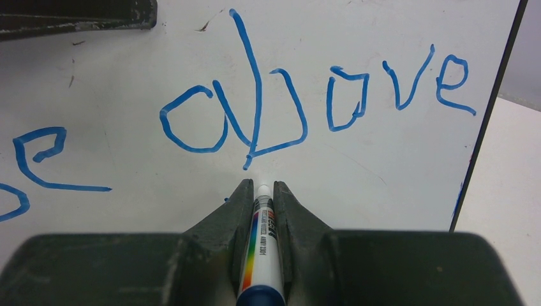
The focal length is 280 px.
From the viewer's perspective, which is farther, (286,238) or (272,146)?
(272,146)

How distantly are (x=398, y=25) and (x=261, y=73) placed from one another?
0.083 metres

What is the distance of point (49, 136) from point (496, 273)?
0.557ft

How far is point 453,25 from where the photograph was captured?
16.3 cm

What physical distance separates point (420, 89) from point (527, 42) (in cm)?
42.2

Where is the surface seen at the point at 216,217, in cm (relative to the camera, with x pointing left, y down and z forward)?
(1.7, 2.1, 9.1)

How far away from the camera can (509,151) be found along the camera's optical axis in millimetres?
408

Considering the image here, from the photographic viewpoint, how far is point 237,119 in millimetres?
155

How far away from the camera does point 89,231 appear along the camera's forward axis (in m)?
0.164

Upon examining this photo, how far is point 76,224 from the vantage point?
16.0 centimetres

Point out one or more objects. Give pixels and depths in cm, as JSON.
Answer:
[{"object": "marker", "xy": [261, 255], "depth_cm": 8.5}]

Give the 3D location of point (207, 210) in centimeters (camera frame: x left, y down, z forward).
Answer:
(3.9, 3.7, 17.8)

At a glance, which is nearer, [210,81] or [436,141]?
[210,81]

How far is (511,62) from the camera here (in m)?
0.463

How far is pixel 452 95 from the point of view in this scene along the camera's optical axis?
0.187 m

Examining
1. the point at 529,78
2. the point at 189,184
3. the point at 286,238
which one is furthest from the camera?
the point at 529,78

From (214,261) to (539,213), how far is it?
477mm

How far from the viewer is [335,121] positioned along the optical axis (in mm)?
172
